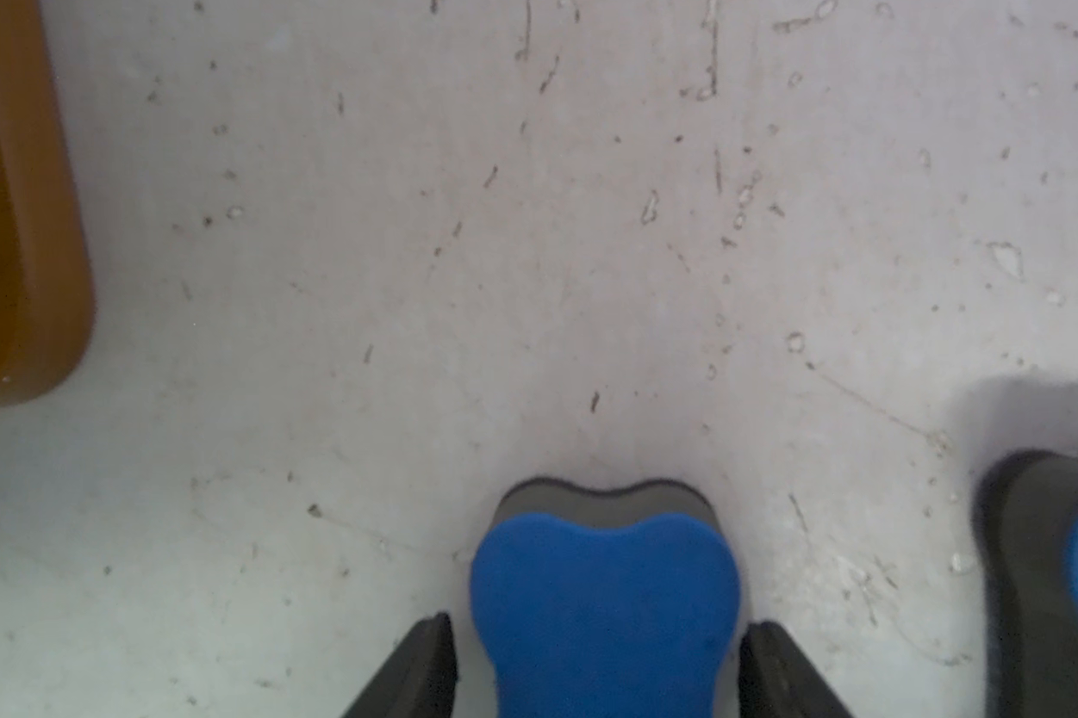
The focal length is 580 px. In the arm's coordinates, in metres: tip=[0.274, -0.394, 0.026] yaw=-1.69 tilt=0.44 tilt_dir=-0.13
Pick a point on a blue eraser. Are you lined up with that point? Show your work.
Blue eraser: at (602, 665)
Where the gripper would land: (604, 654)
Offset right in the image ≈ -0.001 m
Offset up in the image ≈ 0.007 m
Image right, in the arm's axes = (cos(yaw), sin(yaw)) = (cos(-1.69), sin(-1.69)) = (-0.119, -0.993)
Image up, in the arm's axes = (-sin(yaw), cos(yaw)) = (0.993, -0.119)
Move = offset right · image right + offset up · image up = -0.001 · (-0.119, -0.993) + 0.007 · (0.993, -0.119) = (0.007, 0.000) m
Goal = tip + move = (0.274, -0.394) + (0.007, 0.000) = (0.281, -0.394) m
Length of the move = √(0.007² + 0.000²) = 0.007 m
Lined up (within 0.02 m)? 0.007 < 0.02, so yes
